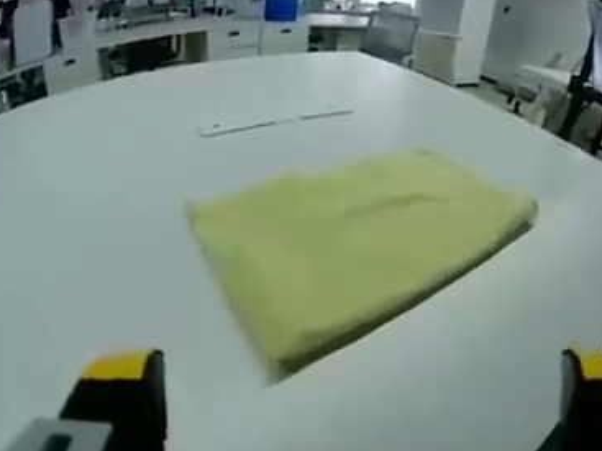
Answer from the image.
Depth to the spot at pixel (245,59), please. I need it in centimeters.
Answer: 104.0 centimeters or so.
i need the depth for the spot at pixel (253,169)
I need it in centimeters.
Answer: It's about 45.5 centimeters away.
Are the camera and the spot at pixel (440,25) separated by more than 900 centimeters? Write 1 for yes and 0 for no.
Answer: 0
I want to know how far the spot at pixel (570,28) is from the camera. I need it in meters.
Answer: Close to 3.069 meters.
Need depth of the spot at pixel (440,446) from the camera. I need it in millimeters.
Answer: I'd say 178 millimeters.
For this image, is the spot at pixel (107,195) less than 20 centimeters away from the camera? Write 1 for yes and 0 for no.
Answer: 0
